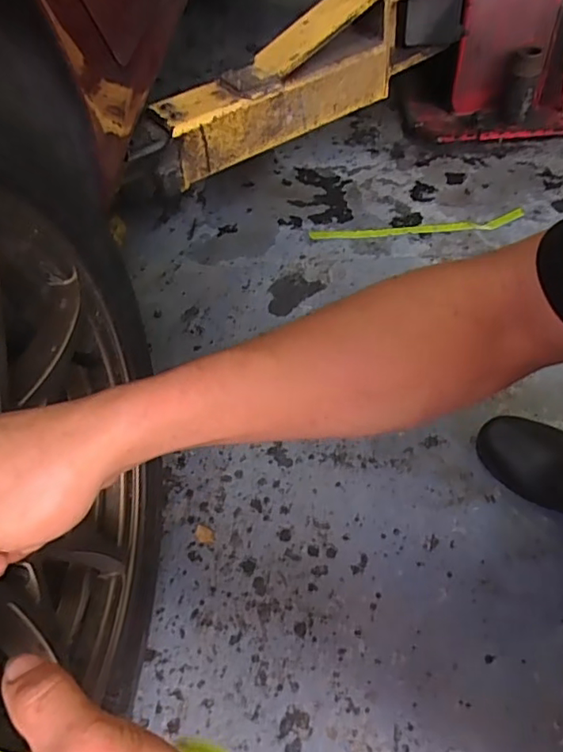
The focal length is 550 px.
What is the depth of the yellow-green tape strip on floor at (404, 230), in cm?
100.3
